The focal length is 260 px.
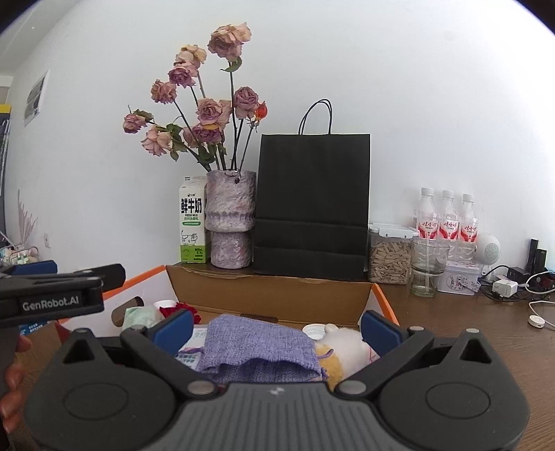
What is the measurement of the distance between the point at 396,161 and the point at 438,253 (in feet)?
0.854

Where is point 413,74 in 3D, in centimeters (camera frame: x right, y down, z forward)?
(36.8, -47.7, 50.7)

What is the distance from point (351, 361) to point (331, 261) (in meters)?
0.361

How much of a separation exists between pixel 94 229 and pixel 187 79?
81.5 cm

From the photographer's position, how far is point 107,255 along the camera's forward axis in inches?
35.88

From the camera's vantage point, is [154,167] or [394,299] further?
[154,167]

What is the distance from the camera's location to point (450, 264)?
1.580 feet

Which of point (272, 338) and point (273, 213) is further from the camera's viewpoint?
point (273, 213)

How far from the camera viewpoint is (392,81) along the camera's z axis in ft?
1.737

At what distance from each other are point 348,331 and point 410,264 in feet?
1.090

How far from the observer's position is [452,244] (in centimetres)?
53.3

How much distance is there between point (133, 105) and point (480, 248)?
3.964 ft

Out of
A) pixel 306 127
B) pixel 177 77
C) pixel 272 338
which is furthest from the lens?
pixel 306 127

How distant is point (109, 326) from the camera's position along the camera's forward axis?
255 mm

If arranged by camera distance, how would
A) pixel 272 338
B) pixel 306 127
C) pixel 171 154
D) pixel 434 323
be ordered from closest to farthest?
pixel 272 338 → pixel 434 323 → pixel 171 154 → pixel 306 127

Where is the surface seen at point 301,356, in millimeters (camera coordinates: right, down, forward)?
(17, 74, 170)

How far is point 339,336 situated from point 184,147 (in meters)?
0.546

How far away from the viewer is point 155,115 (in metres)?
0.728

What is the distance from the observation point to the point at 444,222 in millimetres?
535

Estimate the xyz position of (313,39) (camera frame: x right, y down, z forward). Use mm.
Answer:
(102, -605, 552)

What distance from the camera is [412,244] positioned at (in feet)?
1.659

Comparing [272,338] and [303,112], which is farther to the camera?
[303,112]

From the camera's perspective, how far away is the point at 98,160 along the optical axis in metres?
0.838
